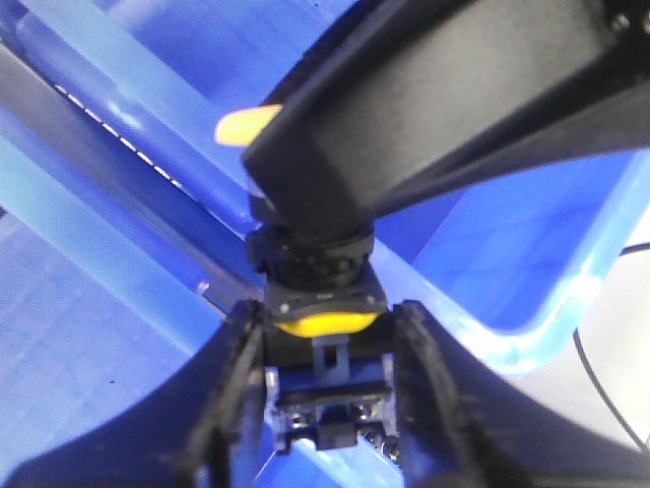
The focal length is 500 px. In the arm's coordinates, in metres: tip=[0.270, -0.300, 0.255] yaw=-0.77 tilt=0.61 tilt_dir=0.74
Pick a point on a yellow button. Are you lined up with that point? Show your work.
Yellow button: at (325, 323)
Where the gripper would land if it went straight down: (324, 366)
Gap right in the picture: about -0.001 m
Gap up in the picture: about 0.009 m
Picture right, in the arm's axes = (cos(yaw), sin(yaw)) = (cos(-0.77), sin(-0.77)) = (0.718, -0.696)
Picture up, in the arm's axes = (-sin(yaw), cos(yaw)) = (0.696, 0.718)
Move = gap right * picture right + gap up * picture up = -0.001 * (0.718, -0.696) + 0.009 * (0.696, 0.718) = (0.006, 0.007) m
New position = tip + move = (0.270, -0.300) + (0.006, 0.007) = (0.276, -0.293) m
Length of the move = sqrt(0.006^2 + 0.007^2) = 0.009 m
Lined up (within 0.02 m)? 0.009 < 0.02, so yes
